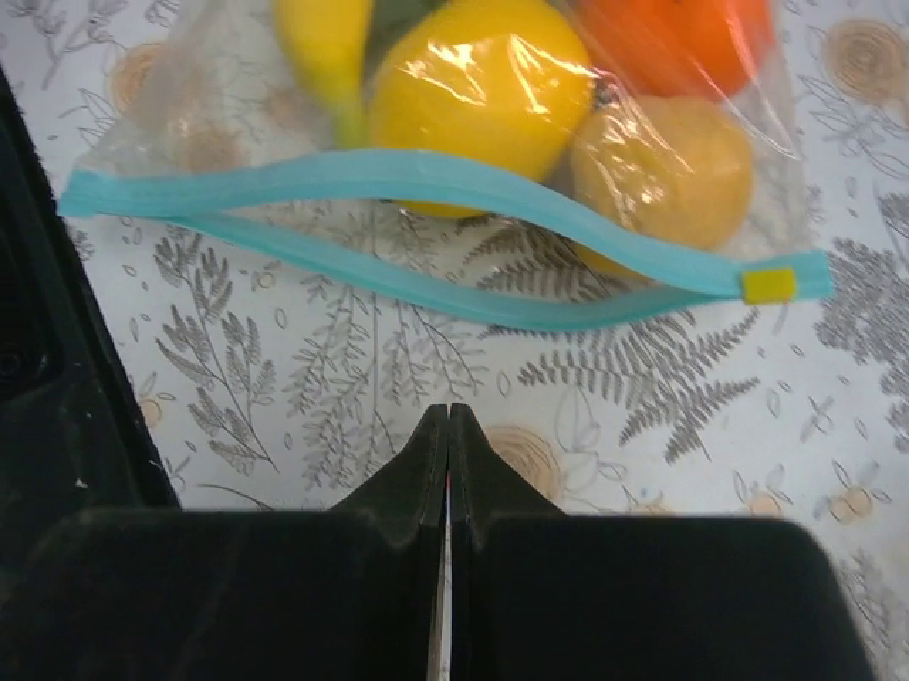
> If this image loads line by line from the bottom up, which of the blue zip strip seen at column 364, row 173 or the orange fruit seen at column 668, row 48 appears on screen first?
the blue zip strip
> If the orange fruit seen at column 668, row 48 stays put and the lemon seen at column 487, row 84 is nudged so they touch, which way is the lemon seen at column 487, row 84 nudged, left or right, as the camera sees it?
right
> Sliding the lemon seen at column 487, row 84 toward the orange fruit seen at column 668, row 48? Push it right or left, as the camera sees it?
right
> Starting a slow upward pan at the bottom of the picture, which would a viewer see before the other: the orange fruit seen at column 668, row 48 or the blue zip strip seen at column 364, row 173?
the blue zip strip
